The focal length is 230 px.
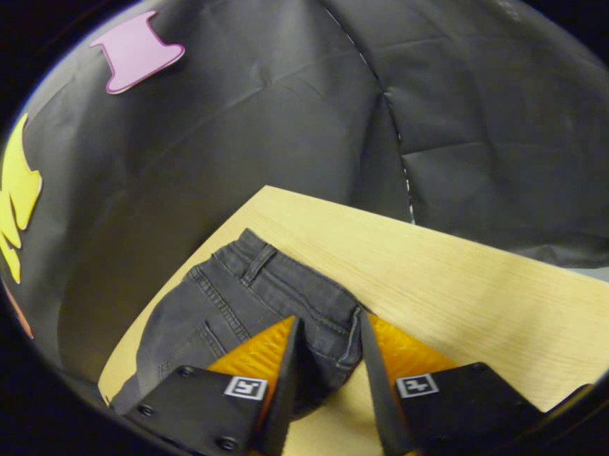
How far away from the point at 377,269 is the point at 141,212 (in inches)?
16.19

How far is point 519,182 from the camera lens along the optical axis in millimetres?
443

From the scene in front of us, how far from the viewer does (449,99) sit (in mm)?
401

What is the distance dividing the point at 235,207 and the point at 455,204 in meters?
0.68

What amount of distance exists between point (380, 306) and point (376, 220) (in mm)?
101

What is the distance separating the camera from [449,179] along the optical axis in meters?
0.59

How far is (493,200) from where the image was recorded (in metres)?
0.55

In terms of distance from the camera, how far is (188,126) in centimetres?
34.8

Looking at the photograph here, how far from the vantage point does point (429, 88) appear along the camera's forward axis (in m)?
0.41

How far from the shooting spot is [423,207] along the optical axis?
71.6 centimetres

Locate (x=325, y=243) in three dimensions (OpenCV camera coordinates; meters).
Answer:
(0.020, 0.018, 0.222)

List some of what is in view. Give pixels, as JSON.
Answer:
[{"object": "pocket", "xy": [196, 338]}]

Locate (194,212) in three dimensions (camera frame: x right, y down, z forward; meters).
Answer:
(-0.223, -0.036, 0.420)

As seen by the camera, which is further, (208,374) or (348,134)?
(348,134)

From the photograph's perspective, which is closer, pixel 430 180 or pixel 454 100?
pixel 454 100

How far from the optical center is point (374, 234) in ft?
0.64

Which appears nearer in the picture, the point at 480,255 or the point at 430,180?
the point at 480,255

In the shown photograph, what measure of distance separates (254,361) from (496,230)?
918 millimetres
